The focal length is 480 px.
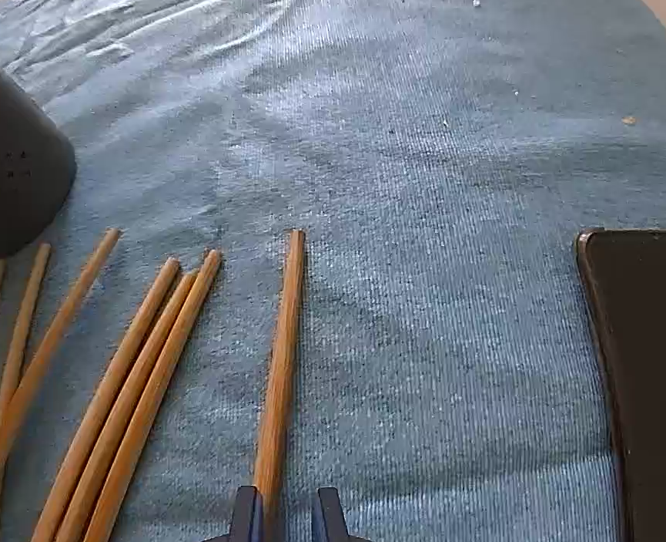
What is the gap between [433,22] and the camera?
20.6 cm

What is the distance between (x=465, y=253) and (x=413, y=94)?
0.075 metres

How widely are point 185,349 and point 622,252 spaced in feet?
0.487

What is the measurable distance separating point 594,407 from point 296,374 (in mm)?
93

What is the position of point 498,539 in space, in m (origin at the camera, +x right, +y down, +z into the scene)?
(0.049, 0.072, 0.111)

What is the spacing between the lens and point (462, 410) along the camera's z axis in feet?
0.423

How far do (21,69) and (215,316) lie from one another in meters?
0.264

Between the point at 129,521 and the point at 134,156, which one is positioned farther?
the point at 134,156

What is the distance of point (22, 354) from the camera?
0.157 meters

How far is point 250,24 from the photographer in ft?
0.738

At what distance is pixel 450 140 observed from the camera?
172 millimetres

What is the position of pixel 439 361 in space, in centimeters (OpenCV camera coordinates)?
(3.2, 2.6, 13.6)

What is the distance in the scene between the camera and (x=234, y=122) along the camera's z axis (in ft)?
0.628

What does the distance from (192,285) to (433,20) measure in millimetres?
170

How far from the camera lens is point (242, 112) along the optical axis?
19.3 centimetres

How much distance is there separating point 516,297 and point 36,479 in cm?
17.9

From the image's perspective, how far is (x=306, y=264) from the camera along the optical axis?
15.6 cm

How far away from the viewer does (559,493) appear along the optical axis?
114 millimetres

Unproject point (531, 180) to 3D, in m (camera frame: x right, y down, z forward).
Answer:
(0.072, -0.036, 0.160)

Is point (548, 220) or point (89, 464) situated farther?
point (548, 220)

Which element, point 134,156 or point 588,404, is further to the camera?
point 134,156

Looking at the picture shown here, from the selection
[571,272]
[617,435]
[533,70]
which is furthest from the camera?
[533,70]

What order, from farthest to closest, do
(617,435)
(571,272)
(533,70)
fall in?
(533,70) > (571,272) > (617,435)
